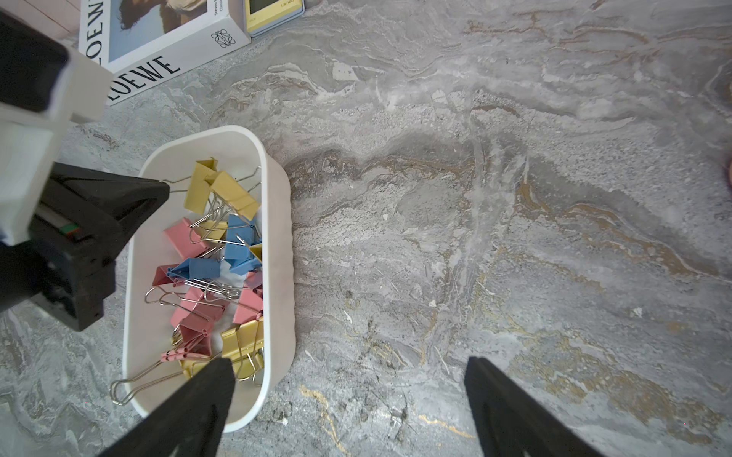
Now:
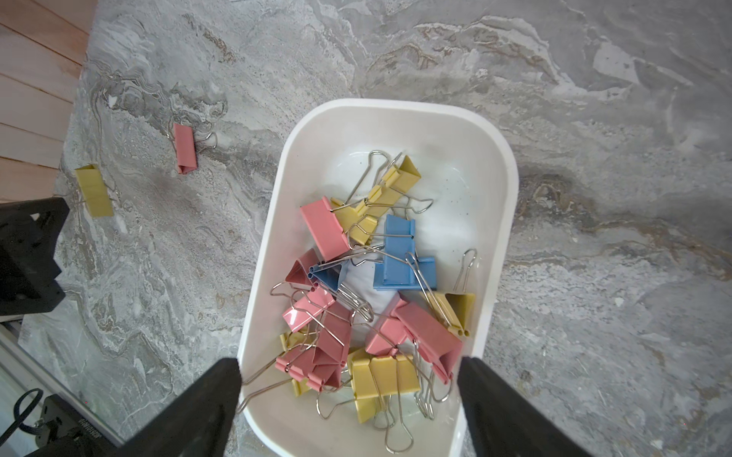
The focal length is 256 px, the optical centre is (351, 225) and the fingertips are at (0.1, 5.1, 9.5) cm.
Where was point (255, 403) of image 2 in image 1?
[143, 394]
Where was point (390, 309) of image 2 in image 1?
[244, 282]
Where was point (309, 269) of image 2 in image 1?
[167, 270]
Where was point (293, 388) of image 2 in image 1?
[186, 377]
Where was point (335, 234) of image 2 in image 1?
[194, 241]
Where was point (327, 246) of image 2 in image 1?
[186, 252]
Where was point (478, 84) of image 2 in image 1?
[275, 109]
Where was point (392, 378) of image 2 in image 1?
[253, 334]
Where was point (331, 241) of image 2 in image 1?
[189, 247]
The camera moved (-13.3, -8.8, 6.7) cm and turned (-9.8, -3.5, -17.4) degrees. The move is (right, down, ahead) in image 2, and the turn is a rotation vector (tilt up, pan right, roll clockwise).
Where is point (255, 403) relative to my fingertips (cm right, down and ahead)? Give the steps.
Same point in image 1: (143, 394)
Lens distortion: small
Corrected for the turn = (143, 394) rotated by (9.8, 3.5, 17.4) degrees = (151, 274)
Parallax in y = 274 - 403 = -129 px
Pixels from centre = 274 - 225 = 49 px
Depth = (focal length * move down - pixels from centre * move ahead) / parallax = (256 * (-8.8) - 49 * 6.7) / (-129) = (-2252.8 - 328.3) / (-129) = -2581.1 / (-129) = 20.0 cm
Right of the camera ≈ -7.5 cm
Down from the camera ≈ 13.0 cm
From the fingertips = (right, down, depth) - fingertips = (-7.5, 13.0, 20.0) - (0.1, 5.1, 9.5) = (-7.6, 7.9, 10.5) cm
Would closing now pinch that exact spot? no
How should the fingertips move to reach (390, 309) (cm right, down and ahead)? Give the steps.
Same point in image 1: (244, 282)
Lens distortion: small
Corrected for the turn = (244, 282) rotated by (9.8, 3.5, 17.4) degrees = (258, 206)
Parallax in x = 258 - 390 = -132 px
Pixels from centre = 258 - 351 = -93 px
Depth = (focal length * move right - pixels from centre * move ahead) / parallax = (256 * (-13.3) - (-93) * 6.7) / (-132) = (-3404.8 - (-623.1)) / (-132) = -2781.7 / (-132) = 21.1 cm
Right of the camera ≈ 3.2 cm
Down from the camera ≈ 6.5 cm
From the fingertips = (right, down, depth) - fingertips = (3.2, 6.5, 21.1) - (0.1, 5.1, 9.5) = (3.1, 1.4, 11.6) cm
Would closing now pinch that exact spot? no
